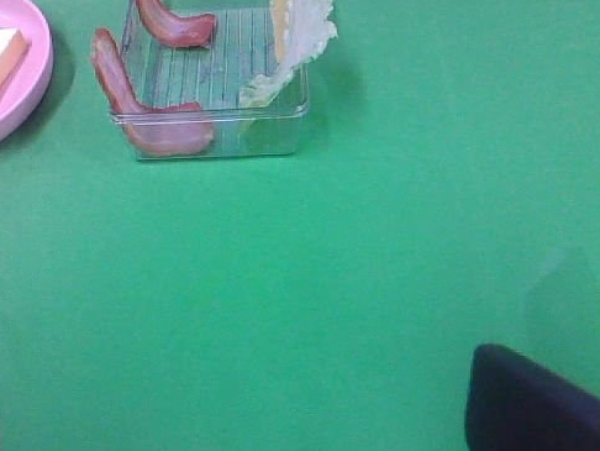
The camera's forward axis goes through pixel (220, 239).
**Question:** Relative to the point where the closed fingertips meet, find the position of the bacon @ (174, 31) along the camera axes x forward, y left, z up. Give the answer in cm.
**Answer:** [38.8, 3.7, 20.1]

